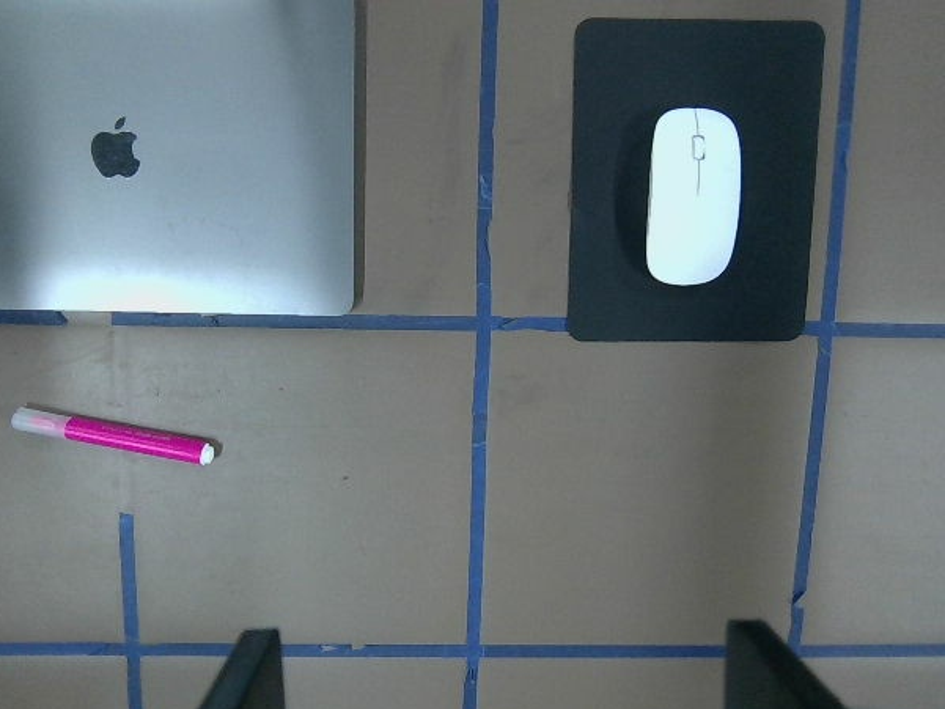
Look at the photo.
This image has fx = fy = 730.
**Question:** Wrist camera view: which way, up or down, to aim the gripper at the white mouse?
**Answer:** Up.

**Question:** Tell me how much farther the gripper must advance to line up with the white mouse. A rough figure will do.
**Answer:** Roughly 13 inches.

**Question:** Which way is the white mouse from the fingertips, left or right, and how far? A rough figure will do.
**Answer:** Right 6 inches.

